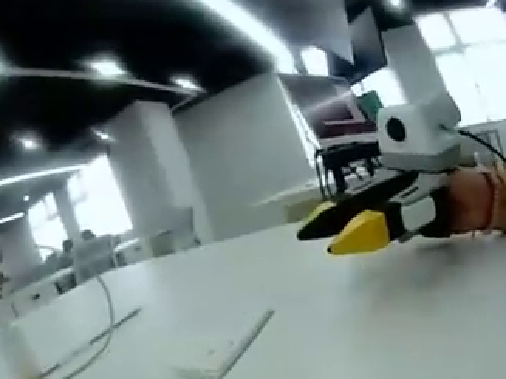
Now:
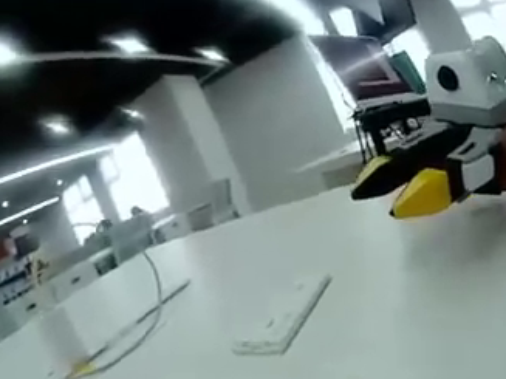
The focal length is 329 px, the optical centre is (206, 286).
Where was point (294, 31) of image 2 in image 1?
[266, 67]
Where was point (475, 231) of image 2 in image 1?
[422, 266]
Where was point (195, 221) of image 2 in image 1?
[156, 247]
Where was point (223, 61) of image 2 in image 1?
[196, 90]
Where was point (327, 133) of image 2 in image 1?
[290, 168]
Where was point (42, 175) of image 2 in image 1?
[10, 189]
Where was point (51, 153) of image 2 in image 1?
[21, 168]
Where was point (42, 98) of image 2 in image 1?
[16, 112]
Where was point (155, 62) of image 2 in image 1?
[128, 87]
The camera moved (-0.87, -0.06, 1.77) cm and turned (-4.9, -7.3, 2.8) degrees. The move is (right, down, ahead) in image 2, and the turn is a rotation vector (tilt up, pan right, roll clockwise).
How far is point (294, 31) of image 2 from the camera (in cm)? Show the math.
Match in image 1: (266, 67)
Lens distortion: too large to triangulate
Estimated depth: about 311.5 cm
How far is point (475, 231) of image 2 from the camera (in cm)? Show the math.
Match in image 1: (422, 266)
Lens distortion: too large to triangulate
Estimated depth: about 21.8 cm
